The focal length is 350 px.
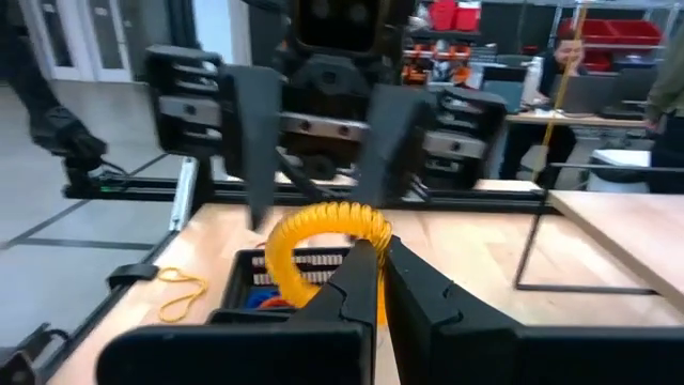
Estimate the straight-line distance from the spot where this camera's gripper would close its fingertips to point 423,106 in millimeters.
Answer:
81

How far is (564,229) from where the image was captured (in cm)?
64.2

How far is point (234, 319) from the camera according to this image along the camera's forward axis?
1.123 feet

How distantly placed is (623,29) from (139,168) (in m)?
4.875

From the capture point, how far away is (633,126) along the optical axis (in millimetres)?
2139

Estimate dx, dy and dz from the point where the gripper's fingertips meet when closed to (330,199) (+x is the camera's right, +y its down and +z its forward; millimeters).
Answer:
(-36, -8, 577)

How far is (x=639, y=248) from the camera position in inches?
11.85

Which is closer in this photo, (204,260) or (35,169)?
(204,260)

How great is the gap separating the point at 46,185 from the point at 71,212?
67.7 cm

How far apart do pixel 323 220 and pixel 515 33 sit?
4.806m

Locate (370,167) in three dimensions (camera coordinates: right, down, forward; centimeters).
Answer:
(1.1, -1.1, 13.8)

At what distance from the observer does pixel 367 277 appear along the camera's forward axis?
0.077m

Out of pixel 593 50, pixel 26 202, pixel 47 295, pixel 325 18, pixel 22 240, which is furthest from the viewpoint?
pixel 593 50

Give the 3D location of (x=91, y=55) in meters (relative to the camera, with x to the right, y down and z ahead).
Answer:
(-3.403, -1.876, 4.608)

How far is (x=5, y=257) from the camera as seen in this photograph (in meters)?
1.902

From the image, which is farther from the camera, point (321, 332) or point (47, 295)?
point (47, 295)

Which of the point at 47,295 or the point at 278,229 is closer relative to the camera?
the point at 278,229

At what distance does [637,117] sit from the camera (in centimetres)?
217.5

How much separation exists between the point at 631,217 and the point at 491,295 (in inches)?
7.29

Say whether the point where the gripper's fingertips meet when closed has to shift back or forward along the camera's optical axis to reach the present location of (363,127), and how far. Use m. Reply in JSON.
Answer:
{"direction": "forward", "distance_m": 0.071}

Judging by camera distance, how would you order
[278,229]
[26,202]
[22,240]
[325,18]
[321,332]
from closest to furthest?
[321,332] → [278,229] → [325,18] → [22,240] → [26,202]

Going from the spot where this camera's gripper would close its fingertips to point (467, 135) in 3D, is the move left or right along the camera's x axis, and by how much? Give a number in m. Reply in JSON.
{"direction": "right", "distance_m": 0.056}

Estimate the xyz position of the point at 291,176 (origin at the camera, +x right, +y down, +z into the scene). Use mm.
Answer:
(-101, -33, 667)

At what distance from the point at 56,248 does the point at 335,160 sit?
2.484 metres

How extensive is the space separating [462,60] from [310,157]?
7.369ft

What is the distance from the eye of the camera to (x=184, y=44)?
57.2 centimetres

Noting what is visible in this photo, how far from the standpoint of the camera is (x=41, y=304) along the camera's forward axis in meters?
1.579
